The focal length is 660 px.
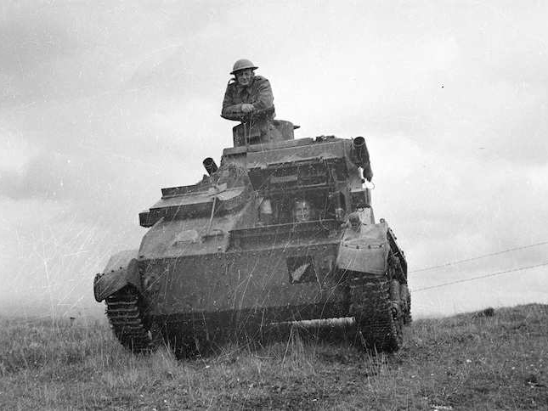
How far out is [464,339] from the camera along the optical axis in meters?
8.40

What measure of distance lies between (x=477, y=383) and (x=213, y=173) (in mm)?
5071

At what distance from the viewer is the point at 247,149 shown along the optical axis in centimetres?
953

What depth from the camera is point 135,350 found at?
25.5 feet

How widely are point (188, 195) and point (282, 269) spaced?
7.05ft

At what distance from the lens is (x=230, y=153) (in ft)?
31.6

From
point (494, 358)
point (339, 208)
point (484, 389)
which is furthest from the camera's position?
point (339, 208)

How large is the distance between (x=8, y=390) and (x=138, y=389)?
4.94 ft

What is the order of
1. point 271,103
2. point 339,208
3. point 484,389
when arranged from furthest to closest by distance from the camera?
1. point 271,103
2. point 339,208
3. point 484,389

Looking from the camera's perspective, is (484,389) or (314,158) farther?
(314,158)

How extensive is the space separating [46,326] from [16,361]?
3928mm

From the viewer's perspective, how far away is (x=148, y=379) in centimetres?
649

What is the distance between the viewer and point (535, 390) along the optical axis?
519 cm

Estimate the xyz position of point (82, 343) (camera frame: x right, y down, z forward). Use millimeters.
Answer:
(-2688, 1942, 9273)

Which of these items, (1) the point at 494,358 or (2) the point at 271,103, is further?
(2) the point at 271,103

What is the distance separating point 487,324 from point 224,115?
5.09m

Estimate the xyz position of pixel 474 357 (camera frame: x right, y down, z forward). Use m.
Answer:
(2.12, 1.61, 6.95)

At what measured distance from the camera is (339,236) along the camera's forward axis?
24.1ft

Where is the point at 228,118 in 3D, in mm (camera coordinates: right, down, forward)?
(-718, -1364, 10303)

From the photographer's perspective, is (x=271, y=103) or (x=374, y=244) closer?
(x=374, y=244)

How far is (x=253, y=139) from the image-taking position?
10.2 metres

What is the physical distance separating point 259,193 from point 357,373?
9.58 ft

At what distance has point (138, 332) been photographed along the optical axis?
24.6 feet
